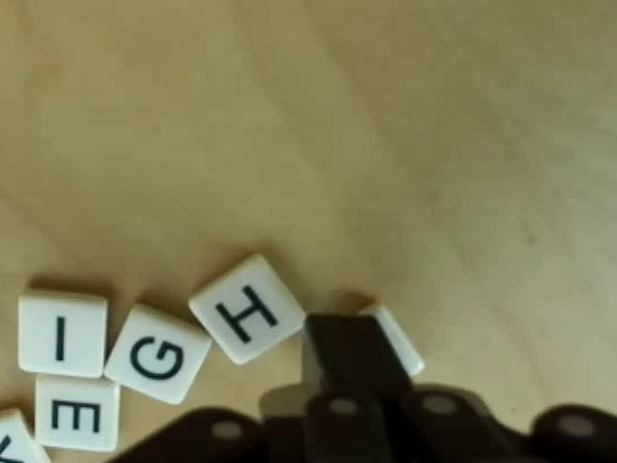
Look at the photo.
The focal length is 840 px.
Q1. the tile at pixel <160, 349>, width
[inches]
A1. 0.7 in.

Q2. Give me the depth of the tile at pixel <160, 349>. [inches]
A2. 7.1 in.

